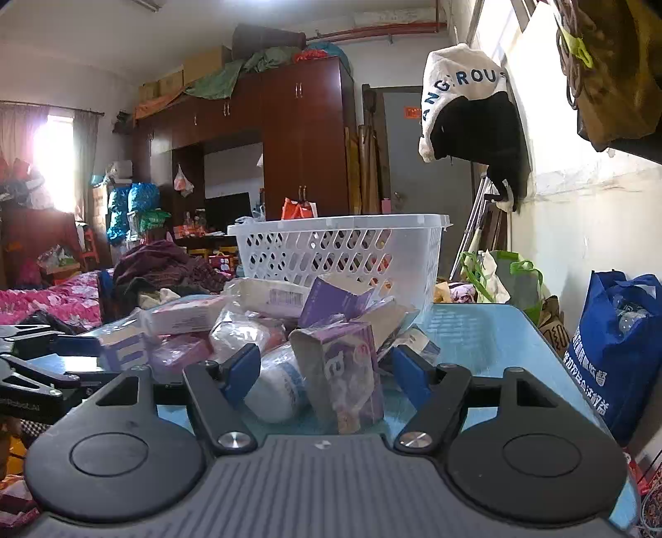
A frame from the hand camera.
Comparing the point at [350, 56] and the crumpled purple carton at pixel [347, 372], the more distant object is the point at [350, 56].
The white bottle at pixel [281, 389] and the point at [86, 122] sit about 4.2 m from each other.
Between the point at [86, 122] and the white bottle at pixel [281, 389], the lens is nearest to the white bottle at pixel [281, 389].
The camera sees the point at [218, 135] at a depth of 2.7 m.
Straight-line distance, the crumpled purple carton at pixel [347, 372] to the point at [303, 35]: 3.4 m.
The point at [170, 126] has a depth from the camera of 2.8 m.
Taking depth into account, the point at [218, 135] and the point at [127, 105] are 1.9 m apart.
